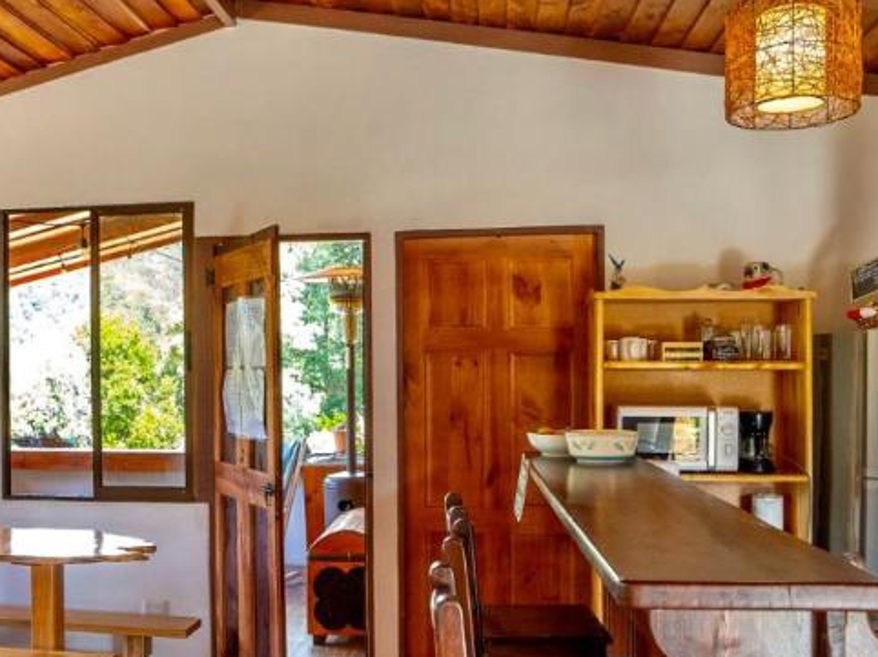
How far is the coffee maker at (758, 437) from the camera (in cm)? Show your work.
Endpoints: (756, 409), (756, 473)
True span ~ 27.6 cm
Span in pixels = 473 - 409 = 64 px
Focal length ~ 910 px
Distance from the camera = focal length * true span / span in pixels = 910 * 27.6 / 64 = 392.4 cm
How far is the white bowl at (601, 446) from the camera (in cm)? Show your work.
Endpoints: (566, 446), (637, 446)
True span ~ 20.2 cm
Span in pixels = 637 - 566 = 71 px
Distance from the camera = focal length * true span / span in pixels = 910 * 20.2 / 71 = 258.9 cm
